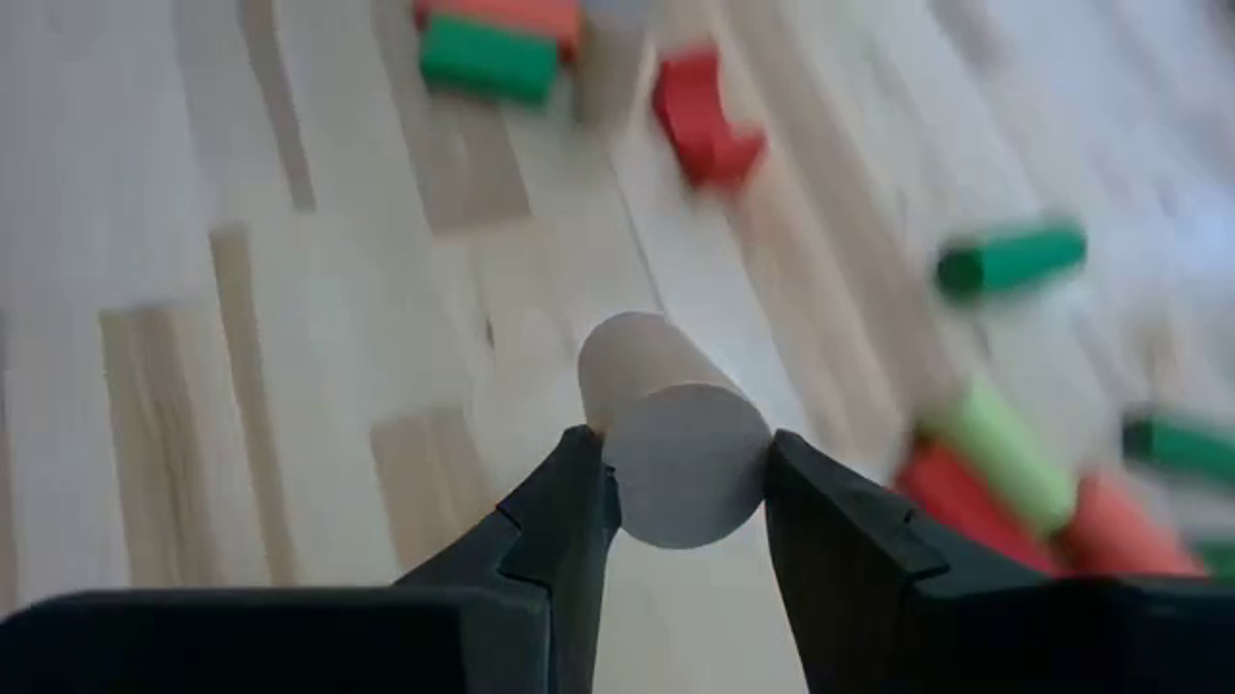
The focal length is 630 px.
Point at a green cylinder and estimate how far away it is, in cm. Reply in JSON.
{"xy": [996, 266], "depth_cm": 28.3}
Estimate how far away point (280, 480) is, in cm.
23.5
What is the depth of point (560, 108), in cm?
30.6
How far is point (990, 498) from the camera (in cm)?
25.9
